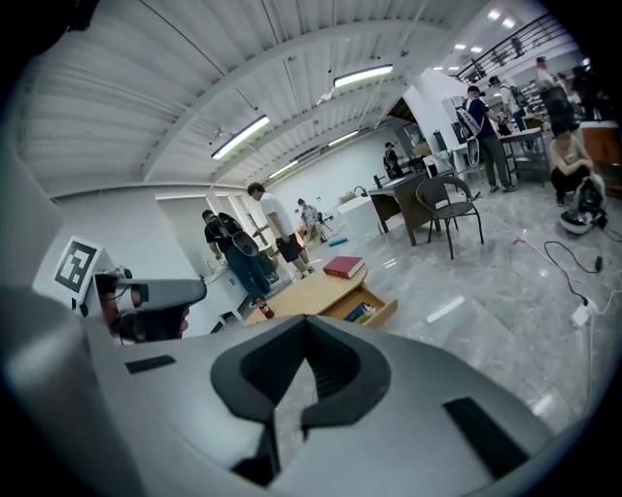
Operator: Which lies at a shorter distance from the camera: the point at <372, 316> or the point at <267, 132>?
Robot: That's the point at <372, 316>.
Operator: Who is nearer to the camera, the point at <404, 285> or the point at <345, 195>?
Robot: the point at <404, 285>
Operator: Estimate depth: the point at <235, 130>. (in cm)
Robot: About 213 cm.
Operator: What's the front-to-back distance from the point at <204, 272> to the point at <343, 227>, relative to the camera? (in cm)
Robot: Roughly 160 cm farther from the camera.
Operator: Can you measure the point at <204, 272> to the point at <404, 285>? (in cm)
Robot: Roughly 302 cm.
